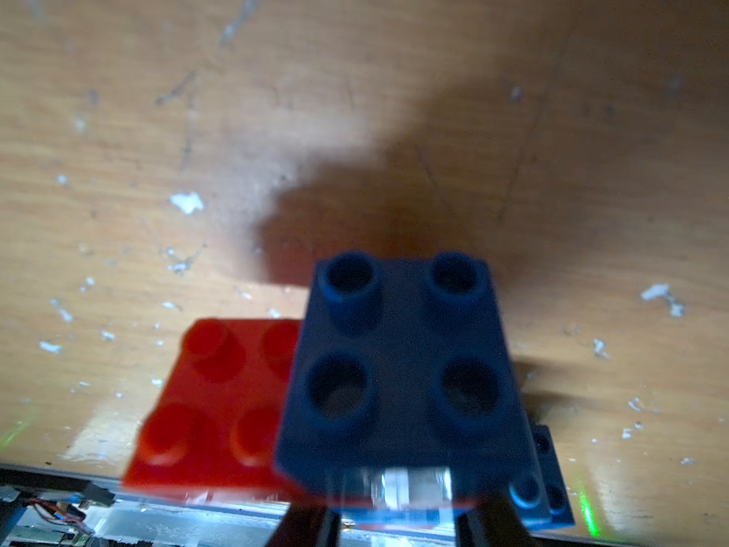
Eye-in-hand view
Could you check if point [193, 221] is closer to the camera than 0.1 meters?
Yes.
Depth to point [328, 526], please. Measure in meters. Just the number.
0.08
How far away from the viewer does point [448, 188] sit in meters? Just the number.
0.06
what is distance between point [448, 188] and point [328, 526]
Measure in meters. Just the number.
0.08
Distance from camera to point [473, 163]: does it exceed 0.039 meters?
Yes.
